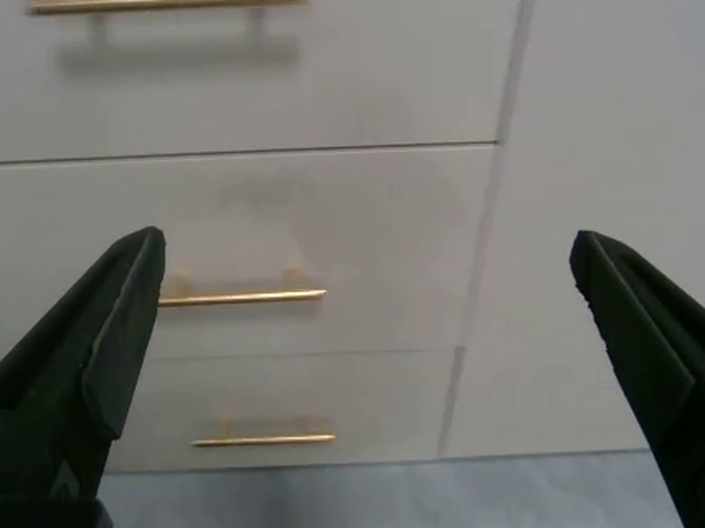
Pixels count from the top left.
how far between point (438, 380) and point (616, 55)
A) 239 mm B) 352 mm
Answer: B) 352 mm
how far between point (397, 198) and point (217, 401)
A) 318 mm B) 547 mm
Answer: A) 318 mm
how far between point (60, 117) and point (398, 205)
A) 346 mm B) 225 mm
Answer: B) 225 mm
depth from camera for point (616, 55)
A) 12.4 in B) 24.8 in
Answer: A) 12.4 in
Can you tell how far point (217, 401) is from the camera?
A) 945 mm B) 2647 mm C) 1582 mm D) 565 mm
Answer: D) 565 mm
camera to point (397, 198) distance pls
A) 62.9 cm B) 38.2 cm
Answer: B) 38.2 cm
